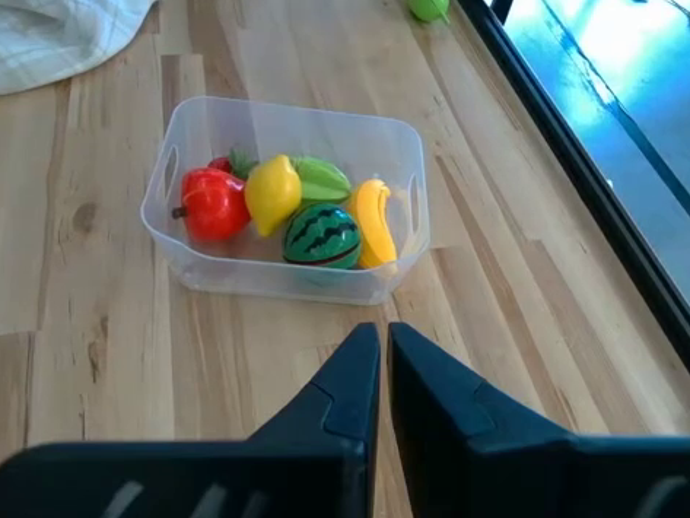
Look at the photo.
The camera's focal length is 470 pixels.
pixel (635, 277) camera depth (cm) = 44.3
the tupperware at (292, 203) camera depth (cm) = 37.2
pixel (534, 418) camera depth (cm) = 6.5
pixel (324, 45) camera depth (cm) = 59.4
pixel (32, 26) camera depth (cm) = 49.9
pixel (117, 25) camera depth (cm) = 51.9
